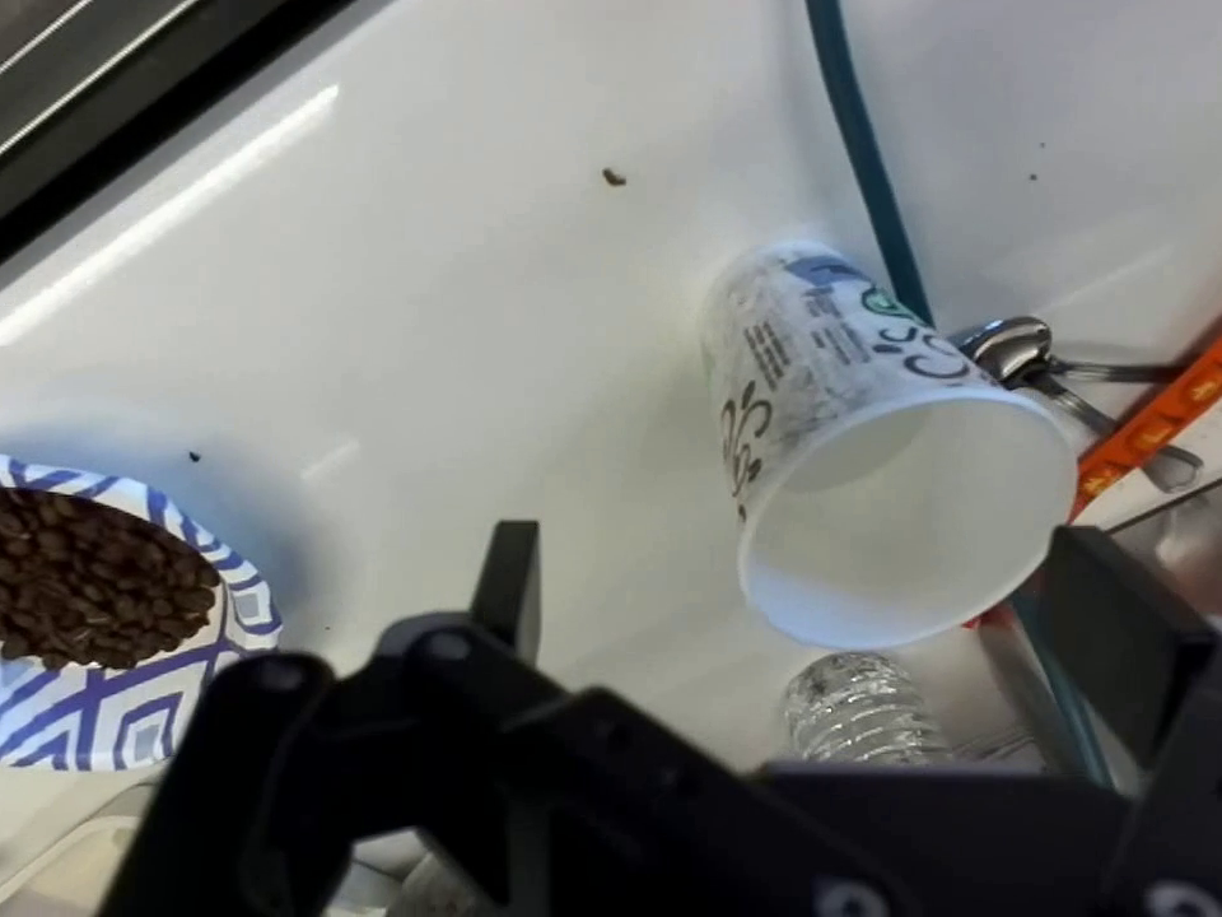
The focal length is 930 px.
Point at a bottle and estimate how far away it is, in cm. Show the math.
Pixel: (857, 715)
Edge pixels: (784, 705), (925, 710)
Size in pixels = √((925 - 784)² + (710 - 705)²) = 141 px
Actual size ≈ 6.4 cm
Depth = focal length × actual size / size in pixels = 930 × 6.4 / 141 = 42.2 cm
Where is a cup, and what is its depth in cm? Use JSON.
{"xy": [903, 479], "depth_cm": 29.1}
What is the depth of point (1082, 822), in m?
0.09
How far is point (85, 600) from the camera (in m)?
0.34
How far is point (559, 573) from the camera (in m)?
0.39
